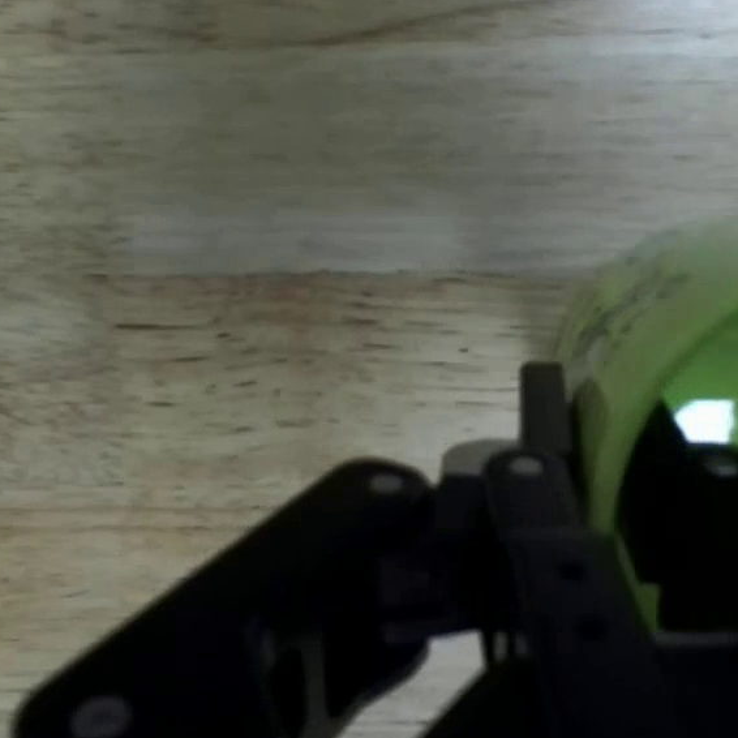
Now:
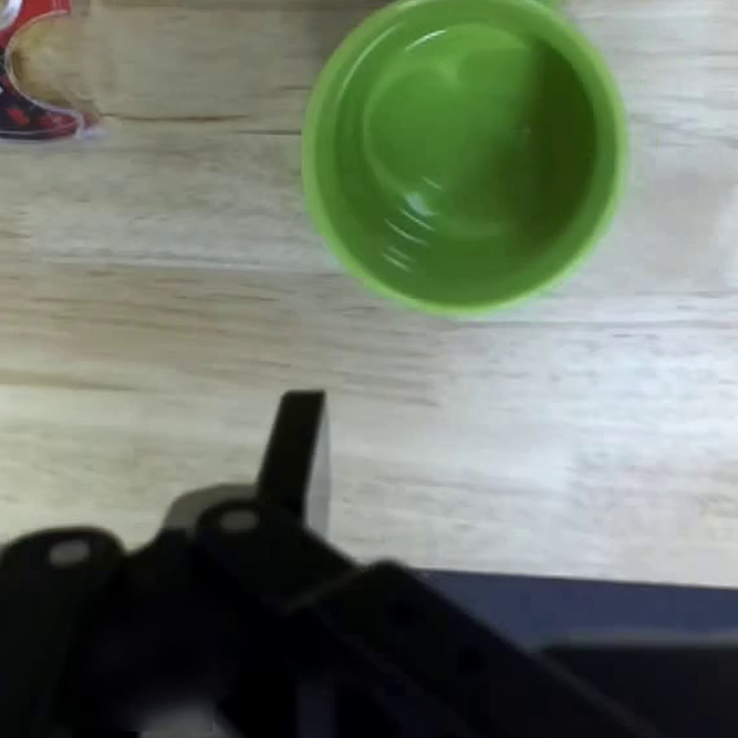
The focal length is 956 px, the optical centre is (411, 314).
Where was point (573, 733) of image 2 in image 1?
on the gripper
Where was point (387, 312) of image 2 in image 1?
out of view
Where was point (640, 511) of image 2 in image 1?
out of view
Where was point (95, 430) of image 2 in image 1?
out of view
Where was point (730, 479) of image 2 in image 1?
out of view
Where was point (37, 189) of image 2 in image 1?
out of view
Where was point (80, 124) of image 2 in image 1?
out of view
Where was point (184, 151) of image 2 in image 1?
out of view
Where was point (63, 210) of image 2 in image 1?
out of view
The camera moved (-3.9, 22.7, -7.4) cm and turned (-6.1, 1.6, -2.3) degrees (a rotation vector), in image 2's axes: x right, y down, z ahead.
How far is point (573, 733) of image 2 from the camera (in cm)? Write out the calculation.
In image 1: it moves with the camera, so can't triangulate
Depth ≈ 7.4 cm
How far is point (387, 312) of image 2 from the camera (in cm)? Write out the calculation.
In image 1: out of view, so can't triangulate
Depth ≈ 36.0 cm
